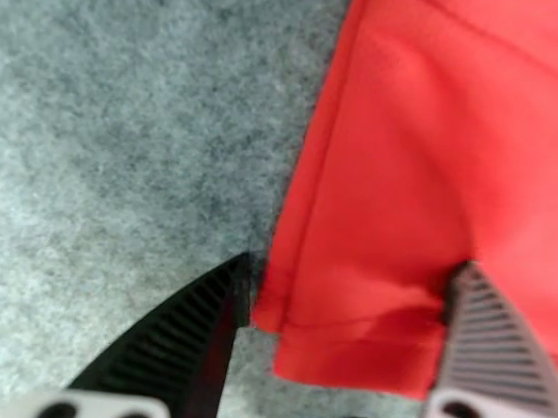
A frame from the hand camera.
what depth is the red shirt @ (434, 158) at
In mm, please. Approx. 105 mm
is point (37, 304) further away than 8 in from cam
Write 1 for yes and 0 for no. 0
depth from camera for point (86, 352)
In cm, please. Approx. 13 cm
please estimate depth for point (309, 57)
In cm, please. Approx. 10 cm
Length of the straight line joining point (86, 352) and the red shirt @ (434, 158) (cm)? Approx. 11 cm
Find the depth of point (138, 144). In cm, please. Approx. 10 cm
